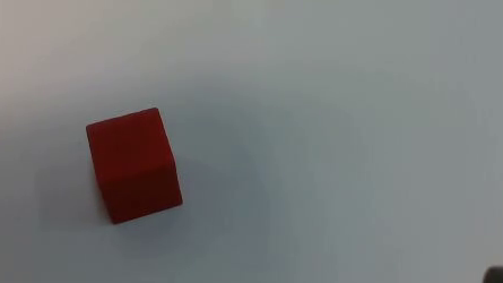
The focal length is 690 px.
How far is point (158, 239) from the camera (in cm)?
45.4
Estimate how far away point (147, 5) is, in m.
0.616
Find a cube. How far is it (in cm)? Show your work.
Position in the image: (133, 165)
Edges: (120, 117), (146, 214)
Size in the image = √((146 - 120)² + (214 - 117)²) = 100 px
Real size ≈ 6.7 cm
Distance = focal length × real size / size in the image = 690 × 6.7 / 100 = 46.2 cm
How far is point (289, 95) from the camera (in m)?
0.536
